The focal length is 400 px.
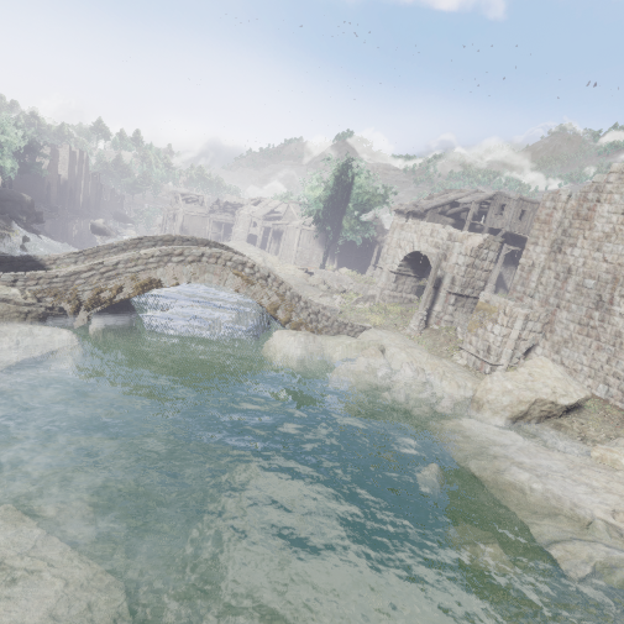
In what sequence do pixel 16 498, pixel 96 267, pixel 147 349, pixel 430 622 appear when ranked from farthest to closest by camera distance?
pixel 147 349 > pixel 96 267 > pixel 16 498 > pixel 430 622

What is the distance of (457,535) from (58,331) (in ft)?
48.2

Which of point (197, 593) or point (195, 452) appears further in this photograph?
point (195, 452)

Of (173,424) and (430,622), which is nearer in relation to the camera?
(430,622)

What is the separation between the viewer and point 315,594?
7842mm

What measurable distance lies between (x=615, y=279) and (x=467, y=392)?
7916mm

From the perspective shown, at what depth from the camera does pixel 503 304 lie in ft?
62.8

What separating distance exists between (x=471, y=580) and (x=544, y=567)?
2034 mm

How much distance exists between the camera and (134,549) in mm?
7959

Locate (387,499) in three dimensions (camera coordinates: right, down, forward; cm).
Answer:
(213, 533, 1107)

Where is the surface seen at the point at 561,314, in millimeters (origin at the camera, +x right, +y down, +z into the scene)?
(11995, 155, 19333)

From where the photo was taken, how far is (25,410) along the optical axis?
11.2 meters

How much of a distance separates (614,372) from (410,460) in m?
10.6

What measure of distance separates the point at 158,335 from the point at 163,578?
1436 cm

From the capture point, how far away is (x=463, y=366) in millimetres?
20547

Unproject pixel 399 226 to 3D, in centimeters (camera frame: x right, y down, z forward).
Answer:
(632, -612, 2900)

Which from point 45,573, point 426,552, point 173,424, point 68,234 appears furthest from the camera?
point 68,234

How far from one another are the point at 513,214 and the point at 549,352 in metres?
18.8

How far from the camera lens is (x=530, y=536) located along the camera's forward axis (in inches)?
406

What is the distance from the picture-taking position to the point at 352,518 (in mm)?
10184

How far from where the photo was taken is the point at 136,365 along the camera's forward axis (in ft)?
53.1

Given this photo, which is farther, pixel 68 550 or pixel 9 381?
pixel 9 381

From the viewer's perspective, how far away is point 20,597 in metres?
6.17
